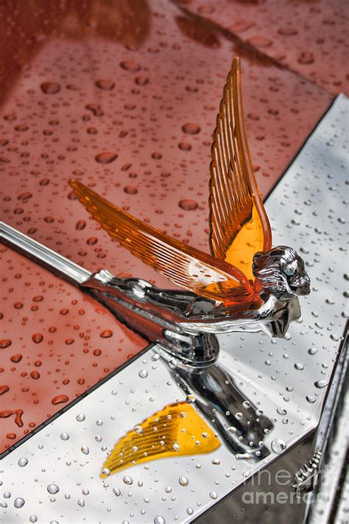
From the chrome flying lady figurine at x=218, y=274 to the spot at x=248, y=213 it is 7 centimetres.
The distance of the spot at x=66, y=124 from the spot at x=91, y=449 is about 28 centimetres.
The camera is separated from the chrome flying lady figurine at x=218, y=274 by 64 centimetres.
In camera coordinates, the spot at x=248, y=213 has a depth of 69 centimetres.
